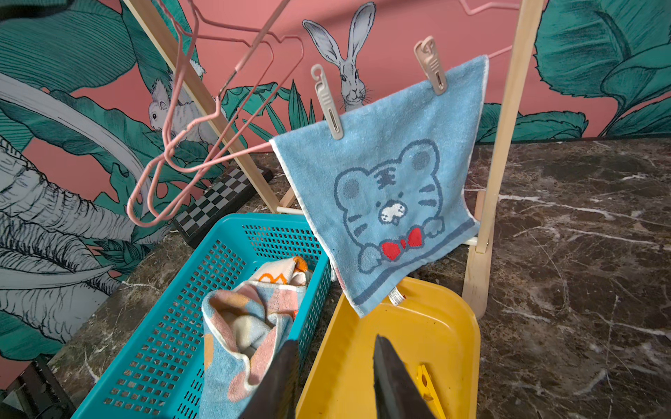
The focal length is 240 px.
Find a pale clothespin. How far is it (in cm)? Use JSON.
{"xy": [425, 48], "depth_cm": 22.6}
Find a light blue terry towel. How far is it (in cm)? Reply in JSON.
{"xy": [378, 184], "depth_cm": 28.5}
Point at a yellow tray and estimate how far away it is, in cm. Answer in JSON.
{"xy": [432, 330], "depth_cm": 30.8}
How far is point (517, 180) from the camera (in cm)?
41.1
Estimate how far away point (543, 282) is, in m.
0.304
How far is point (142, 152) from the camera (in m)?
0.664
